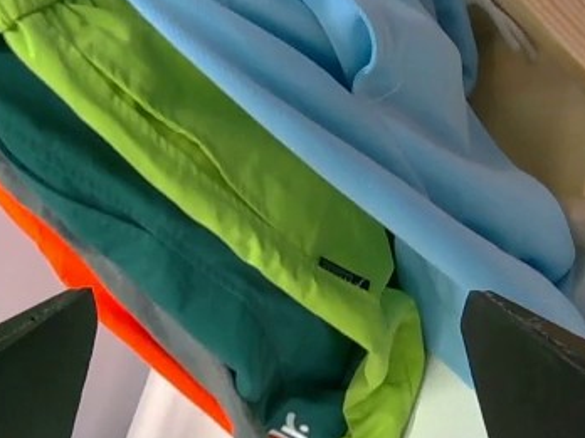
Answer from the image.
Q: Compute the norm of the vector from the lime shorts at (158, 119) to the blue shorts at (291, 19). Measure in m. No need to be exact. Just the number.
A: 0.11
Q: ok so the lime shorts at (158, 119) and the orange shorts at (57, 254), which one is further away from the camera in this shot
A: orange shorts
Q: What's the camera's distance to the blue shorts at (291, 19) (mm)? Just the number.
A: 291
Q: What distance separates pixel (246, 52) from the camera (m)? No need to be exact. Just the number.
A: 0.27
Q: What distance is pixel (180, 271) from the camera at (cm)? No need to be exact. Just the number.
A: 43
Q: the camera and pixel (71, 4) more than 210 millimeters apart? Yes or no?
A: yes
